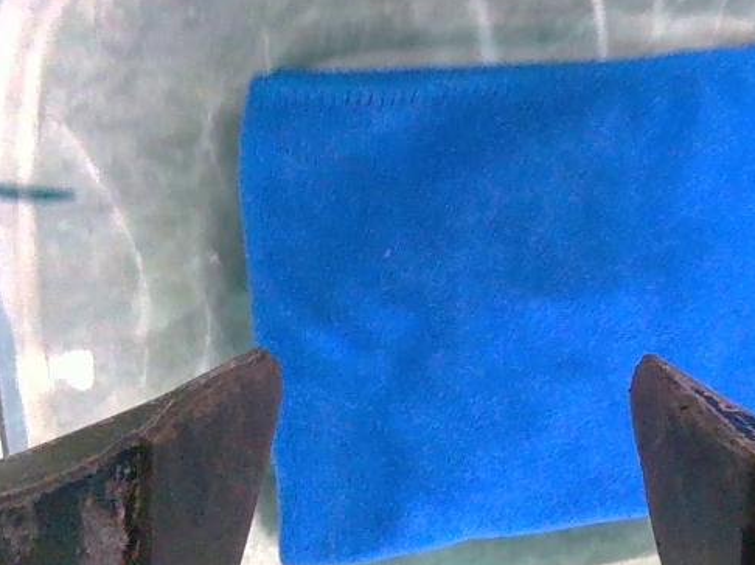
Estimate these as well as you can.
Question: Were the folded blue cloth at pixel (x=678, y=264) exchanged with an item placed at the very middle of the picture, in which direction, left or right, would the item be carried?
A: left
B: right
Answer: B

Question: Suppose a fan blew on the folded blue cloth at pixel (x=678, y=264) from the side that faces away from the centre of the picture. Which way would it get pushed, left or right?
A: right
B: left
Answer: B

